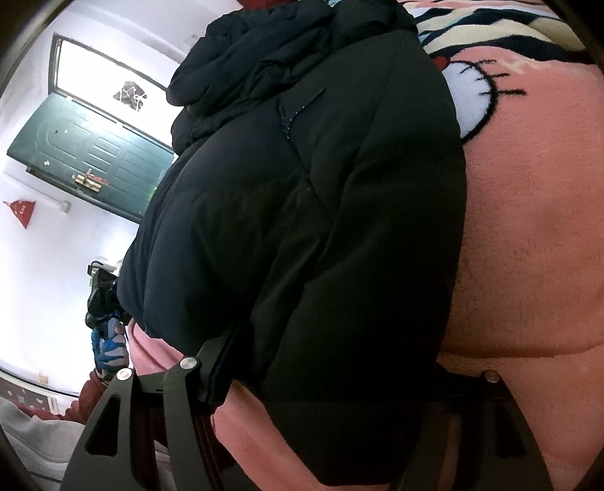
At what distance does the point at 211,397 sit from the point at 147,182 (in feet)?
7.301

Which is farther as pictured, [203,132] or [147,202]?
[147,202]

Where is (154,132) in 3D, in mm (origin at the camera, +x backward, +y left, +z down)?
(-1697, 1522, -1250)

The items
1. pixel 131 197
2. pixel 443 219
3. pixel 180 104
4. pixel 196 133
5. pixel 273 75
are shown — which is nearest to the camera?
pixel 443 219

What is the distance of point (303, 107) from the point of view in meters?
0.110

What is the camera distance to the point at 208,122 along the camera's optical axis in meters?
0.208

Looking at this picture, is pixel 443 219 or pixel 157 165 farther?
pixel 157 165

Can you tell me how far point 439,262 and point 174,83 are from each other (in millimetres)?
285

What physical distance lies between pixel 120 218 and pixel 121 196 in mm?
208

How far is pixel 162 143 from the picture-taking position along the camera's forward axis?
1.776 meters

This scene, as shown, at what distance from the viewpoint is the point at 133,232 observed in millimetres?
1650

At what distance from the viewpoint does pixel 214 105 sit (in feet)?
0.604

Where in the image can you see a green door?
[83,151]

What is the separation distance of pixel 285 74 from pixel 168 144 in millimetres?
2373

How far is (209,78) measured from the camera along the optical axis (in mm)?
160

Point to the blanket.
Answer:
(529, 227)

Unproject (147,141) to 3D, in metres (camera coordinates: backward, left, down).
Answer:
(-1.631, 1.521, -1.113)

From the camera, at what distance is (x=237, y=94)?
0.565 feet

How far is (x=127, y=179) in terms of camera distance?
148.0 centimetres
